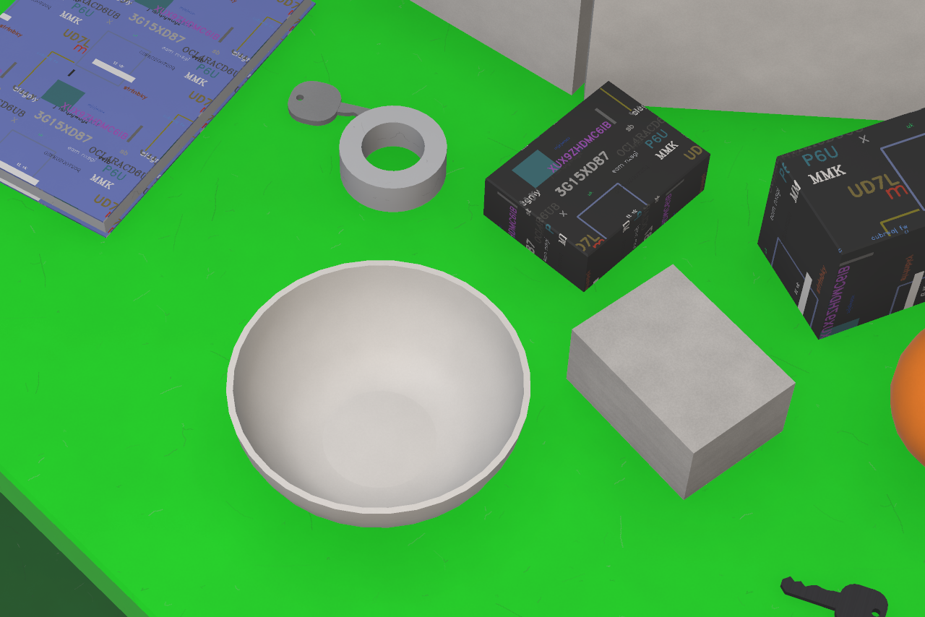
**Give the 3D distance separating the box near [595, 185] and the key near [841, 601].**
239 millimeters

**So how far away from us is the bowl near [378, 392] in this picture?**
1012 millimeters

**Find the distance between the spot at pixel [438, 498] and the camera.**
924 millimeters

**At what distance from the camera does the key near [841, 601] appear?**
954 millimeters

**How far away does the box near [595, 185] sit from the point where this was shot?**
1055 millimeters

